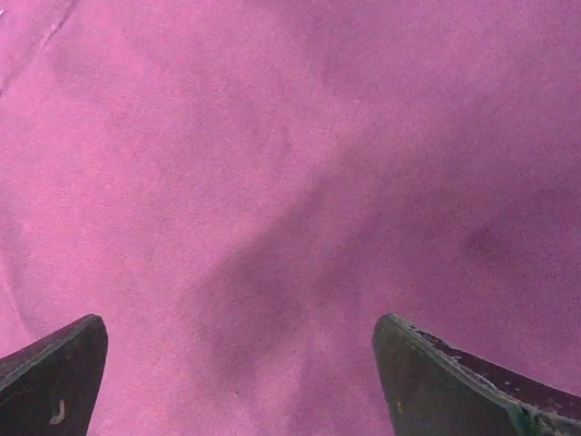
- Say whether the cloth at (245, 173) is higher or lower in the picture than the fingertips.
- higher
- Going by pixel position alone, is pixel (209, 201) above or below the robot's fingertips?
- above
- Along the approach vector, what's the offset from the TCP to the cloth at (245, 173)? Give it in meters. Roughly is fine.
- 0.08 metres
